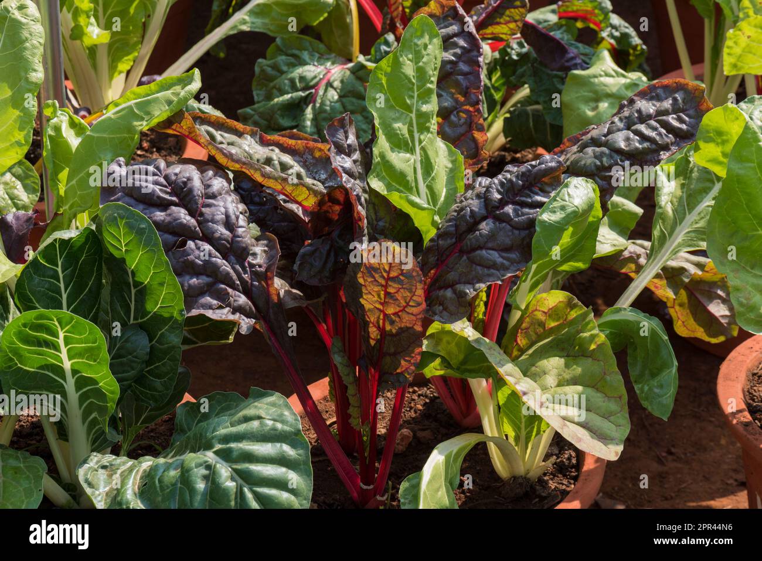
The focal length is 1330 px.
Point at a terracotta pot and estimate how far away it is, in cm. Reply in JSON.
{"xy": [584, 478], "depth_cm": 129.9}
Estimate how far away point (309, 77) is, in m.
1.71
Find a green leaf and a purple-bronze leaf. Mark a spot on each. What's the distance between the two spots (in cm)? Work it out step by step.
Green leaf: pixel (213, 461), depth ~ 110.1 cm
Purple-bronze leaf: pixel (203, 239), depth ~ 120.4 cm
Difference across the image ~ 18.9 cm
Depth difference = 120.4 - 110.1 = 10.3 cm
Straight-line distance = sqrt(difference across the image**2 + depth difference**2) = sqrt(18.9**2 + 10.3**2) = 21.5 cm
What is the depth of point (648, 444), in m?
1.64
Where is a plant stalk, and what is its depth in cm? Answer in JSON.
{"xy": [55, 449], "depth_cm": 124.6}
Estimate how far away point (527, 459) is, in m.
1.33
